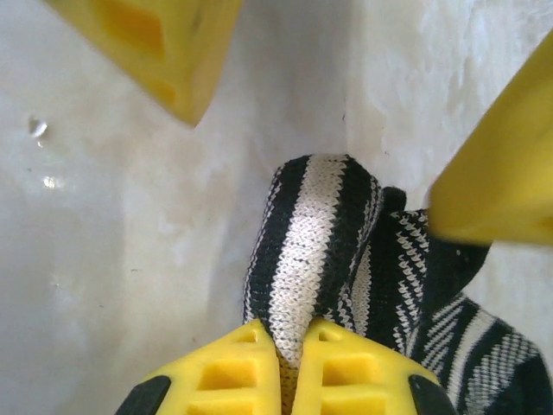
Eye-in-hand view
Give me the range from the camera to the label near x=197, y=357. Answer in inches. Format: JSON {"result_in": null}
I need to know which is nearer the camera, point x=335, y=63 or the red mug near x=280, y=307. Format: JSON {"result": null}
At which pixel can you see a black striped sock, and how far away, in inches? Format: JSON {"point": [315, 225], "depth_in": 3.2}
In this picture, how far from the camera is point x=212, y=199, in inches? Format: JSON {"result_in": 4.1}
